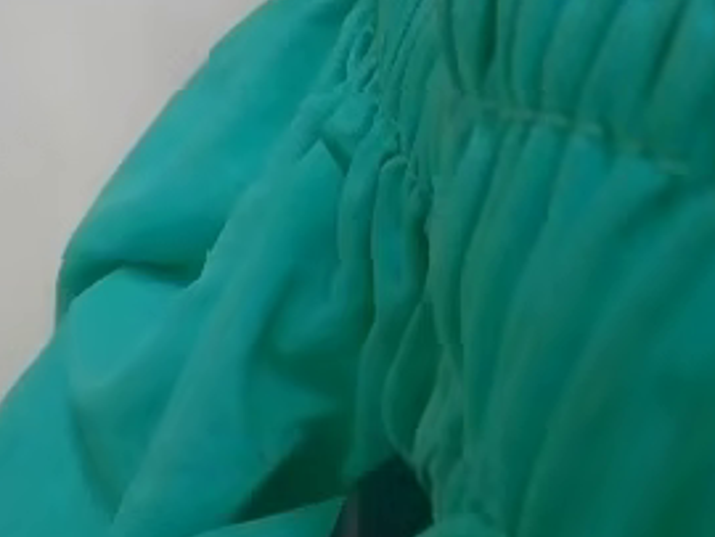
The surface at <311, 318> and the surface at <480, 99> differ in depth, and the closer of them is the surface at <480, 99>.
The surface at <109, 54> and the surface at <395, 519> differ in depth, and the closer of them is the surface at <395, 519>.
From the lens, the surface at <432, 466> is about 7 cm away.
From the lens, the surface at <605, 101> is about 6 cm away.
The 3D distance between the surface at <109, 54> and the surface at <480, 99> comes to 19 cm.
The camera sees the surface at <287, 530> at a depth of 9 cm.
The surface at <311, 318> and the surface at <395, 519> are 4 cm apart.
